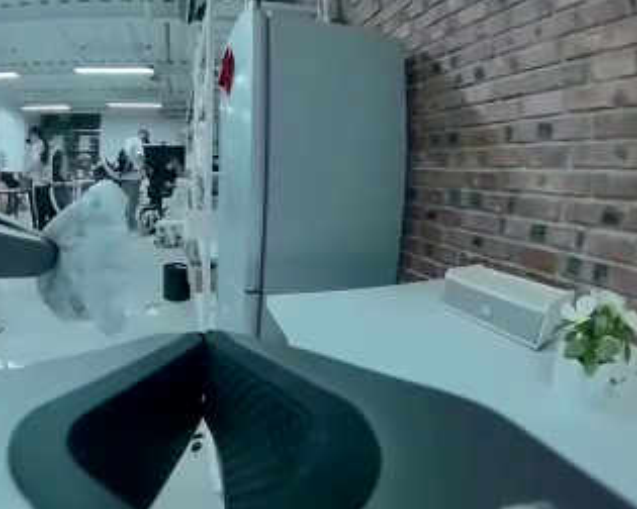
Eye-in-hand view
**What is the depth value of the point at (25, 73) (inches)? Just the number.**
84.9

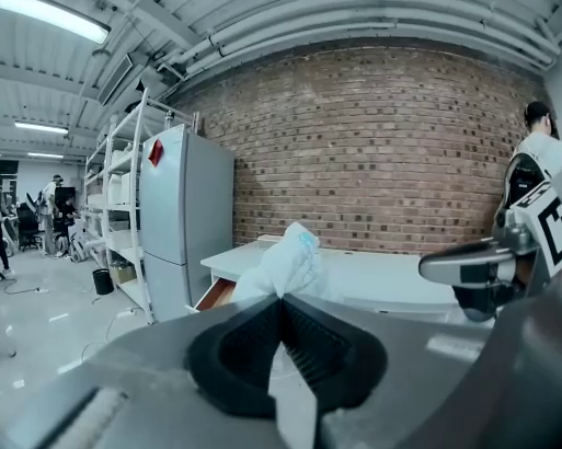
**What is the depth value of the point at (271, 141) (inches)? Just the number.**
47.2

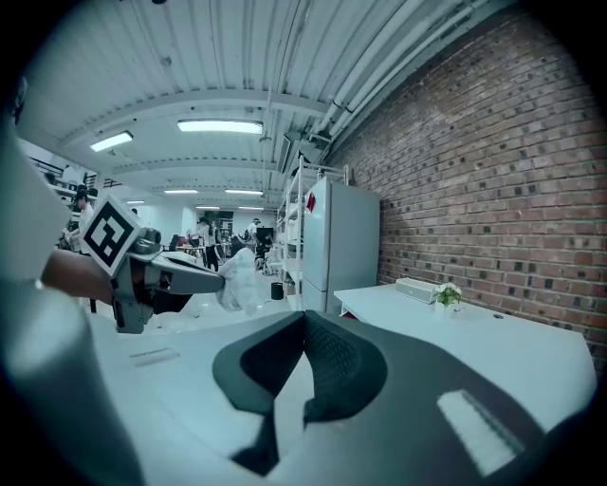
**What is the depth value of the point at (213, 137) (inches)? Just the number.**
82.1

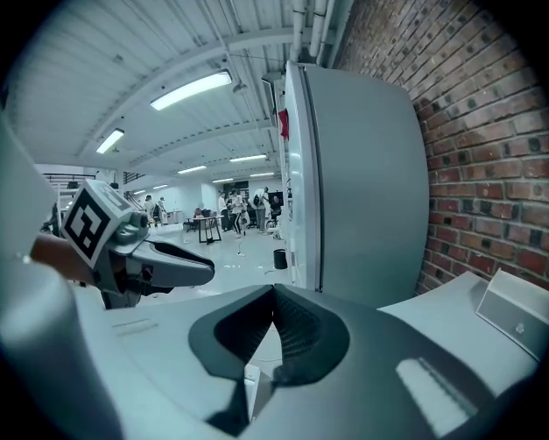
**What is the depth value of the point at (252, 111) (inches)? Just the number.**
88.7

